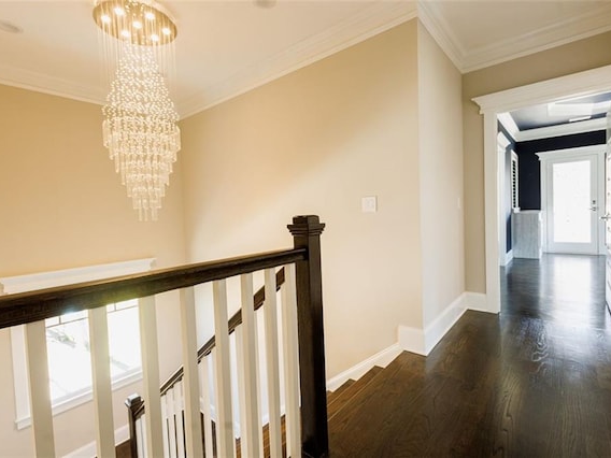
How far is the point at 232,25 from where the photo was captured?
2.66 m

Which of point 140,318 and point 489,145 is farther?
point 489,145

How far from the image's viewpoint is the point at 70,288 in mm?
779

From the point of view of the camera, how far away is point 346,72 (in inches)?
108

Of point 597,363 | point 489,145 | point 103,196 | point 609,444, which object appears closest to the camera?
point 609,444

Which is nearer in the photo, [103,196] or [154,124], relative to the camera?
[154,124]

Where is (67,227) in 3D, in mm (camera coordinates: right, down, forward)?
(-2700, -18, 3566)

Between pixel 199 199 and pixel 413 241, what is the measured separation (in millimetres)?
3062

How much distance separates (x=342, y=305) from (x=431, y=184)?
1.27m

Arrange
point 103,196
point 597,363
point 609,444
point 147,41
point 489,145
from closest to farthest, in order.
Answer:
point 609,444, point 597,363, point 147,41, point 489,145, point 103,196

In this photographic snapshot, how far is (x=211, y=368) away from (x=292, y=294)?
110 inches

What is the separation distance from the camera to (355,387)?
2156 mm

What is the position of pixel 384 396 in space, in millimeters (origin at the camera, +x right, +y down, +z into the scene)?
(464, 988, 1914)

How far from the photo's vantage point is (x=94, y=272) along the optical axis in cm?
374

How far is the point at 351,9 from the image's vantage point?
248cm

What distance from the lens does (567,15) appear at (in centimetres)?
263

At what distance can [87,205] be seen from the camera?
374 centimetres

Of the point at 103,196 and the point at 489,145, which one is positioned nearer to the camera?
the point at 489,145

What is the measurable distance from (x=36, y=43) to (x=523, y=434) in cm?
449

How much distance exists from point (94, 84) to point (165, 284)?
3.83m

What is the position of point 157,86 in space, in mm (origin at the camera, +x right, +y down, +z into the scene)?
(-1332, -1280, 2855)

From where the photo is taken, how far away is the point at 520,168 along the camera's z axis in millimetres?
7177

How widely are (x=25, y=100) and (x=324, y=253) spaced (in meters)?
3.51
